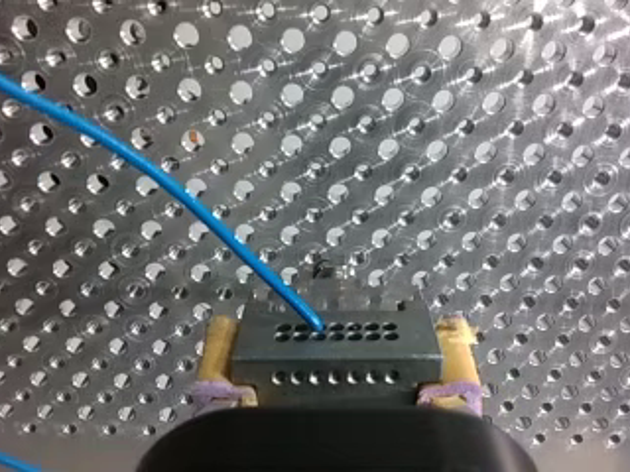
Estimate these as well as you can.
- Which of pixel (552, 441) or the perforated tabletop near (550, 197) is the shorter distance from the camera?
- the perforated tabletop near (550, 197)
- For the log: distance between pixel (213, 91) and the perforated tabletop near (550, 197)?
- 17.4 cm
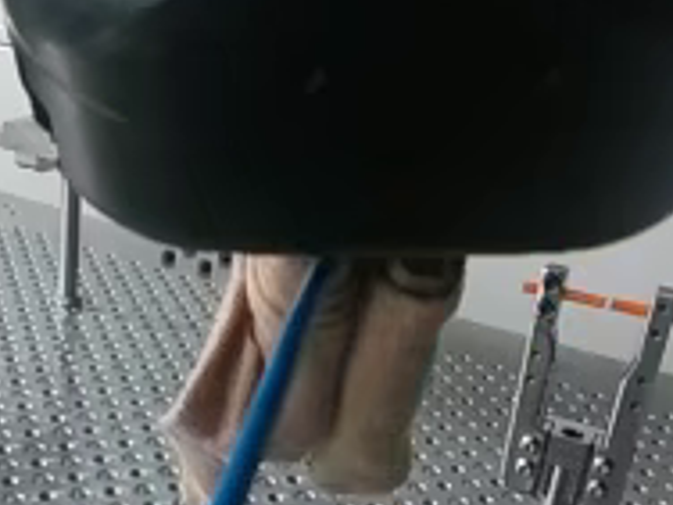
- Which of the forked clip near (588, 363) or pixel (460, 420) is the shorter distance from the camera?
- pixel (460, 420)
- For the log: distance between the forked clip near (588, 363) and pixel (162, 291)?
- 27.0 cm
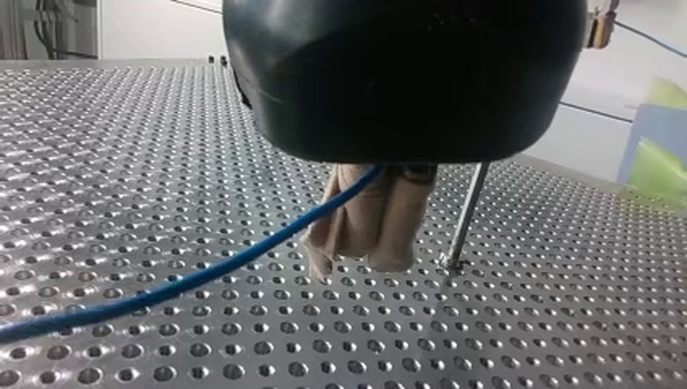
- Which of pixel (59, 57) or the thin metal post near (465, 214) is the shorter distance from the camera?
- the thin metal post near (465, 214)
- For the log: distance between pixel (219, 169) and the thin metal post near (465, 214)?
- 21.6 cm
